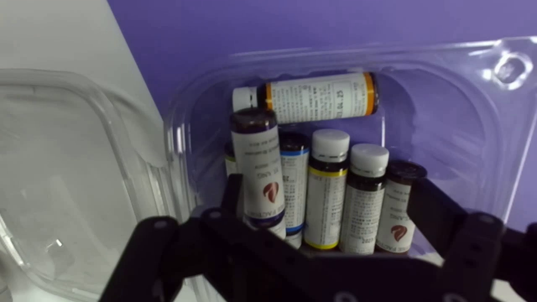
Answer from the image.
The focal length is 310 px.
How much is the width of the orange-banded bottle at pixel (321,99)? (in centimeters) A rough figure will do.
2cm
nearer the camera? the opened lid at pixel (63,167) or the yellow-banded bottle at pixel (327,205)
the yellow-banded bottle
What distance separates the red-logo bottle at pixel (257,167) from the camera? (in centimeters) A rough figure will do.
15cm
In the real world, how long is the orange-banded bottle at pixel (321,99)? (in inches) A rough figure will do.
3in
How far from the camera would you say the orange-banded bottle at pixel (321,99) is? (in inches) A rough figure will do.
6in
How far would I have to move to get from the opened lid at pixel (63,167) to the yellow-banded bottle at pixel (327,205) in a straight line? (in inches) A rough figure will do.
7in
